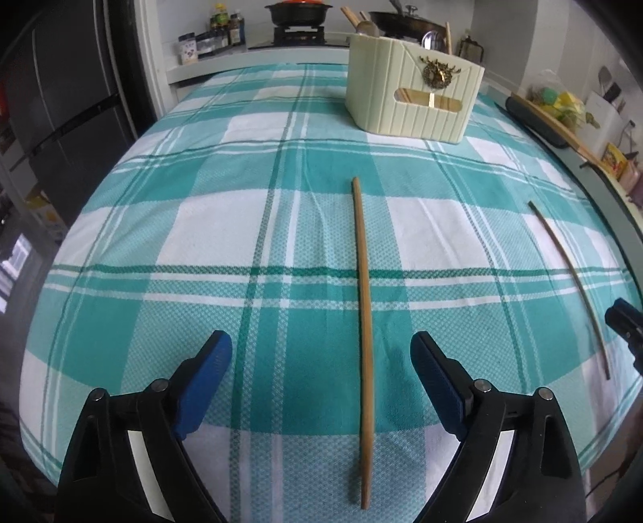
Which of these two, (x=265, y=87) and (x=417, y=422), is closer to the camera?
(x=417, y=422)

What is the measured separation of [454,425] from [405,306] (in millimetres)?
85

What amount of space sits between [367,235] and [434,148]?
188 mm

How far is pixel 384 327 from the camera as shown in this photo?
0.443 ft

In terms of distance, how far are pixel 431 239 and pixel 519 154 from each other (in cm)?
35.2

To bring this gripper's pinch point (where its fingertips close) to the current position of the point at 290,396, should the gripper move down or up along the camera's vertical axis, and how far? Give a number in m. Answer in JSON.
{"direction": "down", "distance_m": 0.030}

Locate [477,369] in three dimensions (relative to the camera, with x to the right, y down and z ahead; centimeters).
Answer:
(9.5, 6.2, 11.7)

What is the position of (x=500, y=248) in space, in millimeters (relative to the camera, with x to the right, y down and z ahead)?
(156, -16, 173)

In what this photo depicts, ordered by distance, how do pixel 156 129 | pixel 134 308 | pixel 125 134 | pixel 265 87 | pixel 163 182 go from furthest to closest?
pixel 125 134 → pixel 265 87 → pixel 156 129 → pixel 163 182 → pixel 134 308

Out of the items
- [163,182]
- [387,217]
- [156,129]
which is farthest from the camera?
[156,129]

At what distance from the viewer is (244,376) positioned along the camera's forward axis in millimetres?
117

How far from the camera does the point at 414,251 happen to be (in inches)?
6.58

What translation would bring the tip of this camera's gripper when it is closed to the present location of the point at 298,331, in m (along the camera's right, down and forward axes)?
(-0.011, 0.001, 0.002)

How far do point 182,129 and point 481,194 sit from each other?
398 millimetres

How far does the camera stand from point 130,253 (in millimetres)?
159

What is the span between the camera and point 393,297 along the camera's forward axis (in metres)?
0.146

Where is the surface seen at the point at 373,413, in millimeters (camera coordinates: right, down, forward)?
(27, 74, 107)

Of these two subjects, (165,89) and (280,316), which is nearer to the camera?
(280,316)

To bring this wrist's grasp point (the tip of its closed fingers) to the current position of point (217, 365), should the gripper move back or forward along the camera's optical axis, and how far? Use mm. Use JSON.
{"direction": "back", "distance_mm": 35}

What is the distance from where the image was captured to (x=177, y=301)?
0.139 metres

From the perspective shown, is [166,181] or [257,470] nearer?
[257,470]

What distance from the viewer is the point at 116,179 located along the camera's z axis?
221 millimetres

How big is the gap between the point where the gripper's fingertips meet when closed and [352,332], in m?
0.019

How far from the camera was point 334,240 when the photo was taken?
0.170 m

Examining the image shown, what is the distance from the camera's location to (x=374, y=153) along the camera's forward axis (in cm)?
24.0

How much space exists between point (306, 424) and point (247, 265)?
0.335 ft

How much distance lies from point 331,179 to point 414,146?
13.0cm
